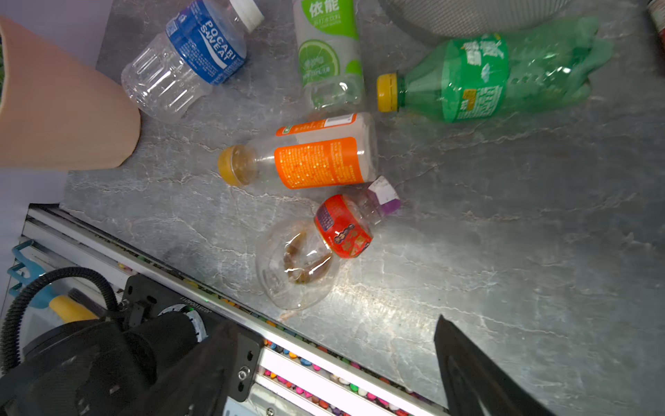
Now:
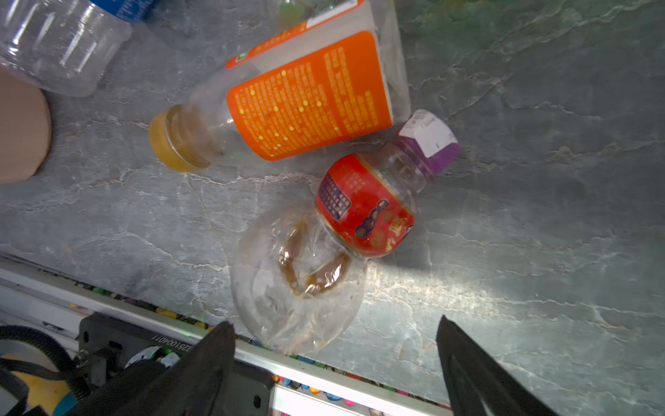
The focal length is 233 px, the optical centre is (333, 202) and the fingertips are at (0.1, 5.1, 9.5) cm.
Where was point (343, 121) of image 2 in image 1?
[336, 176]
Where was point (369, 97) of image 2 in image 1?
[351, 168]
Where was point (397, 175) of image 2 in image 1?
[364, 211]
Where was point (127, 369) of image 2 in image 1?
[159, 317]
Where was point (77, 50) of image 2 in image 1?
[180, 98]
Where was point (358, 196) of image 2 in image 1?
[338, 219]
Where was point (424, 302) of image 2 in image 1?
[376, 298]
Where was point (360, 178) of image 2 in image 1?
[341, 209]
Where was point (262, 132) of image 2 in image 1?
[290, 174]
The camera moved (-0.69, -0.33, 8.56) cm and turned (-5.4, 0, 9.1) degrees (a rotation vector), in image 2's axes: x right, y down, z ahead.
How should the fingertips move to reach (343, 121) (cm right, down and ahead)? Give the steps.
Same point in image 1: (336, 176)
Lens distortion: small
Corrected for the turn = (336, 176) rotated by (5.4, 0, -9.1) degrees = (330, 153)
Shift in y = 153 - 121 = 32 px
Pixels from centre = 153 - 202 = -49 px
Depth = (focal length * move down - pixels from centre * move ahead) / shift = (233 * (-0.33) - (-49) * 8.56) / 32 = (-76.89 - (-419.44)) / 32 = 342.55 / 32 = 10.7 cm
Right of the camera: about 0.4 cm
Down from the camera: about -3.4 cm
From the fingertips = (right, down, depth) - fingertips = (0.4, -3.4, 10.7) - (0.1, 5.1, 9.5) = (0.3, -8.5, 1.2) cm
Would the fingertips close on that exact spot? no
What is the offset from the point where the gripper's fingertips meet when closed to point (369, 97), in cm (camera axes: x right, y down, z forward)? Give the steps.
Same point in image 1: (351, 168)
Lens distortion: small, but non-square pixels can throw off triangulation
Depth: about 10.2 cm
Right of the camera: about 1.6 cm
Down from the camera: about -4.3 cm
From the fingertips = (right, down, depth) - fingertips = (1.6, -4.3, 10.2) - (0.1, 5.1, 9.5) = (1.5, -9.4, 0.7) cm
Would the fingertips close on that exact spot? no
